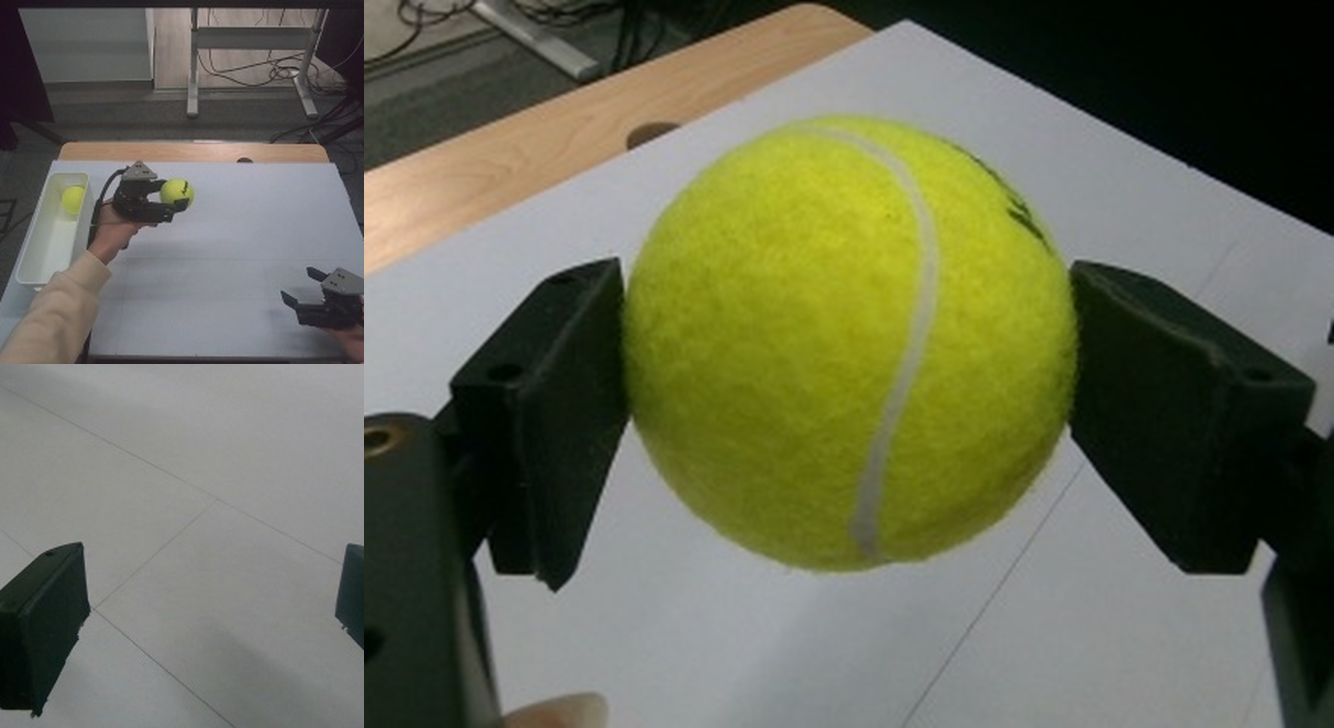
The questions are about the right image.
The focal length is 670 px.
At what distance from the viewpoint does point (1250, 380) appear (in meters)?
0.07

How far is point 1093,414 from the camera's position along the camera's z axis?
9.7cm

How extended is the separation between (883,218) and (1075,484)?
0.26 metres

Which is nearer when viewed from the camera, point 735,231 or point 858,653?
point 735,231

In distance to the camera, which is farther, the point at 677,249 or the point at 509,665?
the point at 509,665

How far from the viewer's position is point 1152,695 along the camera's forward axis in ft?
0.81

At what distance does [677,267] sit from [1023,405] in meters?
0.04

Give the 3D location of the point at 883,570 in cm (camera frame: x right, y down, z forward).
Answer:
(1.2, 7.9, 25.5)

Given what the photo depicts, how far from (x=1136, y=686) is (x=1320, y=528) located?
0.687 feet

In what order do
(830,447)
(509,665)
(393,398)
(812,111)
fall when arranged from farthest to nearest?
(812,111)
(393,398)
(509,665)
(830,447)

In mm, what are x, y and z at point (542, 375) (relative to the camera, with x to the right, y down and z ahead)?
(-33, 1, 69)

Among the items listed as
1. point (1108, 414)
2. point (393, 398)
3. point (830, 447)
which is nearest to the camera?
point (830, 447)

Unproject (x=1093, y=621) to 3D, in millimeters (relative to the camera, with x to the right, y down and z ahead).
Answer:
(93, 99, 259)

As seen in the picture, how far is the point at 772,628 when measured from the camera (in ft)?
0.77

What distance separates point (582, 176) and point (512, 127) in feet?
0.32

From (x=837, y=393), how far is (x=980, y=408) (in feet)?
0.05

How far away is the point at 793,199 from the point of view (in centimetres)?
7.0

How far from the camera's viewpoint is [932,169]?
0.07 metres

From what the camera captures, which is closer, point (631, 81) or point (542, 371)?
point (542, 371)

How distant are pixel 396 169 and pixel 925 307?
0.43m

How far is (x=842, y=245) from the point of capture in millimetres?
67

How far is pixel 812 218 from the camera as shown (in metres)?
0.07

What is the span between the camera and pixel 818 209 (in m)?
0.07
